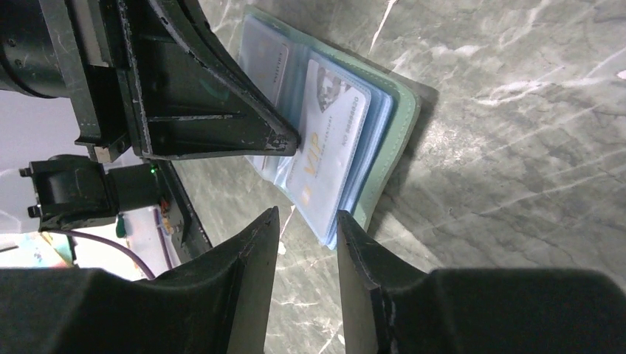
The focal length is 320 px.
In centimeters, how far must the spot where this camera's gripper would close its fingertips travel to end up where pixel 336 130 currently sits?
4.5

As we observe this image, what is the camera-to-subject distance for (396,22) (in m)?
0.136

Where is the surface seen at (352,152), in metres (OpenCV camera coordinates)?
(0.016, -0.011, 0.153)

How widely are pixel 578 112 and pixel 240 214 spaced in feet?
0.844

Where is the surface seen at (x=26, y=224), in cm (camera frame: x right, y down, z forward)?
(-31.9, 5.3, 34.6)

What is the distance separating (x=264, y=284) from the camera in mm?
107

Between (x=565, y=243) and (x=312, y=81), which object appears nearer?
(x=565, y=243)

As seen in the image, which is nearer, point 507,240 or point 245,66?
point 507,240

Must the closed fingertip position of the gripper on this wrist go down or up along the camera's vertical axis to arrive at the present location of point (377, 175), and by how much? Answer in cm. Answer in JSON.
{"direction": "up", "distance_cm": 1.9}

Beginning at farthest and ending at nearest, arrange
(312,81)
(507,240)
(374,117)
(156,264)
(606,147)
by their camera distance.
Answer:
(156,264) > (312,81) > (374,117) > (507,240) > (606,147)

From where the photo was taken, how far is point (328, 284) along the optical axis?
0.687 feet

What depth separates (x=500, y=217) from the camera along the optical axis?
118 mm

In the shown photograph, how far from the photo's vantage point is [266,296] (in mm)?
112

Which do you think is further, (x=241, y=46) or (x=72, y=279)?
(x=241, y=46)

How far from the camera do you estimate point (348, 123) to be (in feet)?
0.492

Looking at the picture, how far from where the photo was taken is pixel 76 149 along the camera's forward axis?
656 mm

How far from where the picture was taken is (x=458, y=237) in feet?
0.435

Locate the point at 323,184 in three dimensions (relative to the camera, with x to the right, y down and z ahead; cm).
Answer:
(0.3, 0.5, 17.7)

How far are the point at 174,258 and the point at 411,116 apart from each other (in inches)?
19.93

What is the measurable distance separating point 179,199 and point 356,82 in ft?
1.149

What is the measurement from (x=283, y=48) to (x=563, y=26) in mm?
131

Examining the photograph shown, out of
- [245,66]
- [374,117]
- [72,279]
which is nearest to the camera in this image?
[72,279]

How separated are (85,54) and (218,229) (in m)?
0.240

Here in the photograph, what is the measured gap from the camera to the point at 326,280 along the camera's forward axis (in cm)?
21.1

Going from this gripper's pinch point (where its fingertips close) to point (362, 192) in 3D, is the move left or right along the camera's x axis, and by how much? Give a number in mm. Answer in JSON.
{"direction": "right", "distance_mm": 28}

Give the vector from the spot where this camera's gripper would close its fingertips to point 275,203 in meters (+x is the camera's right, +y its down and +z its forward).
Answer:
(-0.027, 0.002, 0.094)

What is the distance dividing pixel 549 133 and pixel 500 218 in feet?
0.113
